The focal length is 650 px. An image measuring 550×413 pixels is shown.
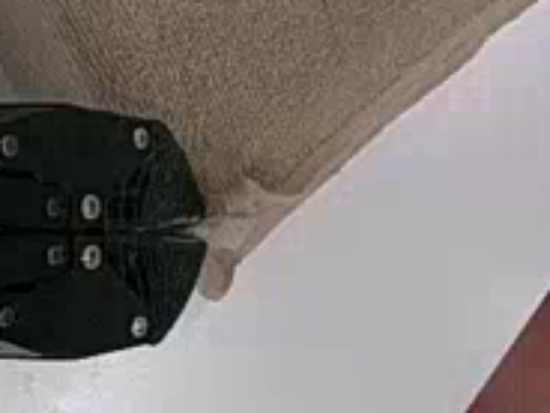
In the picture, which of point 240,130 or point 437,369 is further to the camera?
point 437,369

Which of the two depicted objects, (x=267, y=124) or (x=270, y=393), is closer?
(x=267, y=124)

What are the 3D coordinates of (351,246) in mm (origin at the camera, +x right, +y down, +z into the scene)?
(39, 20, 327)

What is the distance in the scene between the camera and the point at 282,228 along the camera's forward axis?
0.298m

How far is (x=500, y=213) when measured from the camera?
39.2 cm

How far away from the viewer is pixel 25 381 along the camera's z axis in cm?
25.4

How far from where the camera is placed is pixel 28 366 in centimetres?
25.2

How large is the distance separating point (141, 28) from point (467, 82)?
0.184 metres

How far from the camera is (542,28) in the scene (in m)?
0.359

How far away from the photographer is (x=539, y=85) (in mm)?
374

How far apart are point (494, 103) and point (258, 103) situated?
171mm

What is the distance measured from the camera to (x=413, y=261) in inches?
14.11

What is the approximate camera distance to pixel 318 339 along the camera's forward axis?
1.094 ft

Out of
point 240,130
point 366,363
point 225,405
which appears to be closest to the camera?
point 240,130

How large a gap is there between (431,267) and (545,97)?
0.130 m

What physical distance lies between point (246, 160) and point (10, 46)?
79 millimetres

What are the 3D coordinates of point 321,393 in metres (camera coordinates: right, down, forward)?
(0.025, 0.100, 0.348)

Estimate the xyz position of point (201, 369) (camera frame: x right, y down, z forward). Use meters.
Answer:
(-0.031, 0.072, 0.298)

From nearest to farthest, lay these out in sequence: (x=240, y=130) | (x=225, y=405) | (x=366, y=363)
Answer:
(x=240, y=130) < (x=225, y=405) < (x=366, y=363)

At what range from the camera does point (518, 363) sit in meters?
2.185

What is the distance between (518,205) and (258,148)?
225mm

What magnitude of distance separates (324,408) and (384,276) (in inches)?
3.11

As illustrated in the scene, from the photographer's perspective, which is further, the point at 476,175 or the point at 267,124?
the point at 476,175
